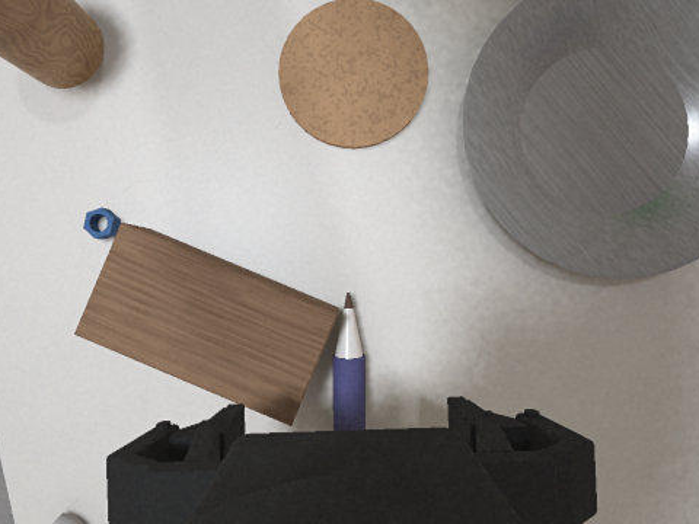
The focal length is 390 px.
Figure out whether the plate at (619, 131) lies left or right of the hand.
I'm going with right.
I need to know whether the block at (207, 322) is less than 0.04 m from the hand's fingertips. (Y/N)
N
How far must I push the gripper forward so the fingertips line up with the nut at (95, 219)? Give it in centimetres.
It's 7.7 cm.
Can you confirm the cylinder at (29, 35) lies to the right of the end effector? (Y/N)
N
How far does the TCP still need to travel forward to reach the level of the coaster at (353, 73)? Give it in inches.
Something like 3.1 in.
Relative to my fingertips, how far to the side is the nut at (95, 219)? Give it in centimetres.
14.6 cm to the left, approximately.
